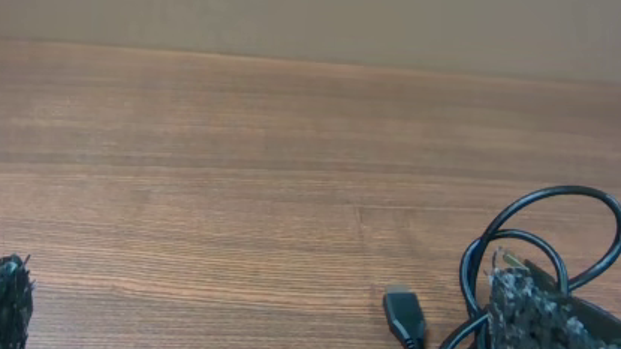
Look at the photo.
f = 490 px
Operator: How far does the hand need to go straight ahead to be even with the black plug @ (403, 307)? No need to be exact.
Robot: 5 inches
Operator: Looking through the gripper camera, what's the vertical distance between the gripper's aim line and the black plug @ (403, 307)? No need to be exact.
Robot: down by 6 inches
Operator: Give the horizontal offset in the image from the fingertips to the black plug @ (403, 307). No need to be exact.
Robot: right by 3 inches
